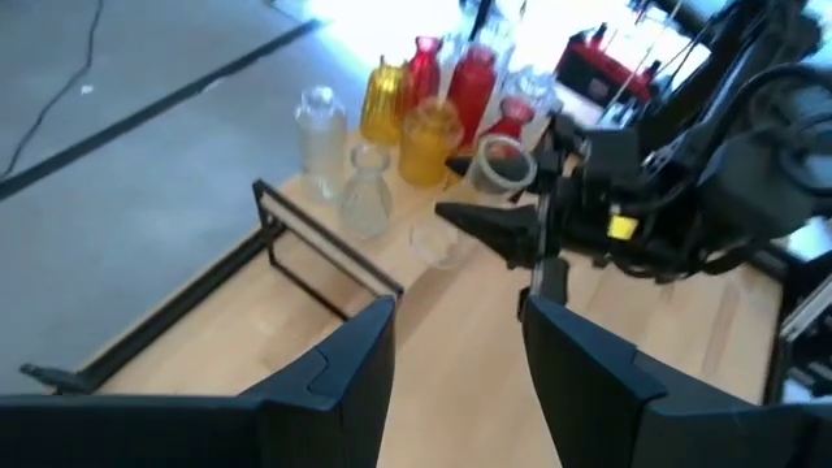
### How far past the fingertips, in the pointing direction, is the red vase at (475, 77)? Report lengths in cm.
approx. 42.7cm

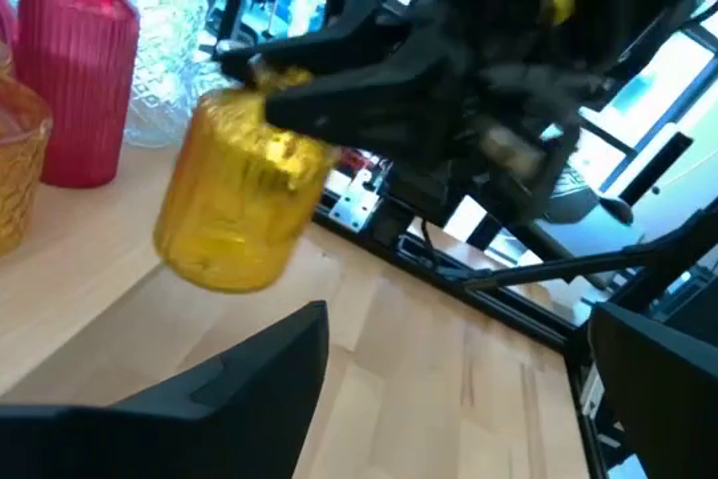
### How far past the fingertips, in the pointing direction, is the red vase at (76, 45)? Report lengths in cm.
approx. 14.9cm

